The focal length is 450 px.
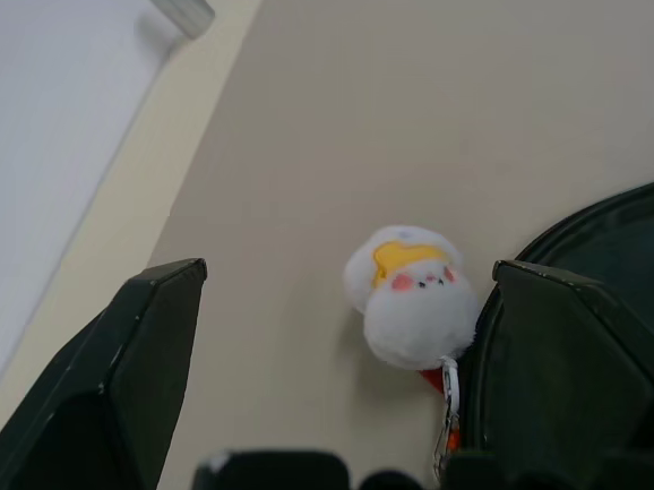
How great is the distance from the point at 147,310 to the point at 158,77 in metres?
0.660

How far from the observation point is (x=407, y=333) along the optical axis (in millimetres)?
167

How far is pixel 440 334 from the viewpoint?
0.168 m

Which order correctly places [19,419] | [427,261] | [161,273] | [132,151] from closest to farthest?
1. [19,419]
2. [161,273]
3. [427,261]
4. [132,151]

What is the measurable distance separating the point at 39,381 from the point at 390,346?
0.127m

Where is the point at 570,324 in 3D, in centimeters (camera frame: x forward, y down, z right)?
(7.7, 1.3, 4.1)

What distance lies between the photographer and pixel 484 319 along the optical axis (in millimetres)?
183

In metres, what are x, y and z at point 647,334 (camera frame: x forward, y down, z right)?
(0.068, 0.013, 0.048)

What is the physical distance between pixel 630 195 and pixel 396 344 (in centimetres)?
11.4

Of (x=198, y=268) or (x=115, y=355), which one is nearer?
(x=115, y=355)

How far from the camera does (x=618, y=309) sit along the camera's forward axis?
7.2 cm

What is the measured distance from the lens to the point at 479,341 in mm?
179

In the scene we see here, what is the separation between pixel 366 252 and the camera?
0.641 feet

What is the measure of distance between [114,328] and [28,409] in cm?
1.4

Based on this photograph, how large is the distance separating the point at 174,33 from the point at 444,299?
25.98 inches

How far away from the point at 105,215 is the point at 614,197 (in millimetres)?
514

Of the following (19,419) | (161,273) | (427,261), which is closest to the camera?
(19,419)

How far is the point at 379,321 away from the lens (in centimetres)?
17.0

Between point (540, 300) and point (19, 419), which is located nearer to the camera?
point (19, 419)

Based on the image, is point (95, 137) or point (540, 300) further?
point (95, 137)

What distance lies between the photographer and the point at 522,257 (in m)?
0.196

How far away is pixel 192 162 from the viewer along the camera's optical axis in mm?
451

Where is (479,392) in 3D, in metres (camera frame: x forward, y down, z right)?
(0.171, 0.055, 0.057)
